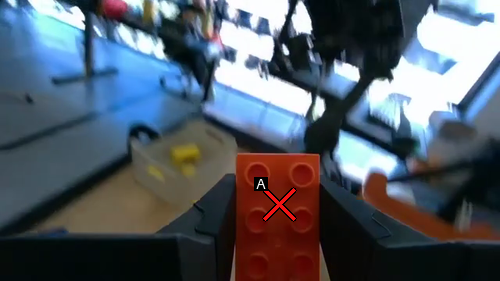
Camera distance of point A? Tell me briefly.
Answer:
0.090 m.
